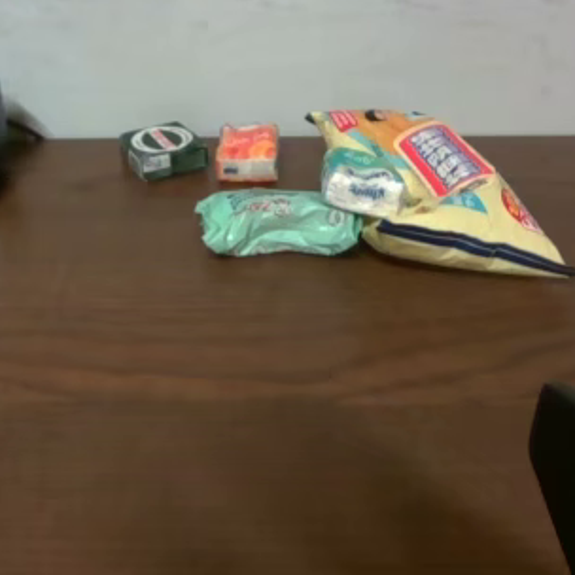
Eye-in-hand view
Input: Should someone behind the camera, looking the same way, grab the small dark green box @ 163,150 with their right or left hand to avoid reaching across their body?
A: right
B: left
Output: B
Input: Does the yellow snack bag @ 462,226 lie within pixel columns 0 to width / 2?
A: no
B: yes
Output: A
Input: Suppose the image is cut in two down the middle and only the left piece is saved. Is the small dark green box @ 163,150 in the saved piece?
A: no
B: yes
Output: B
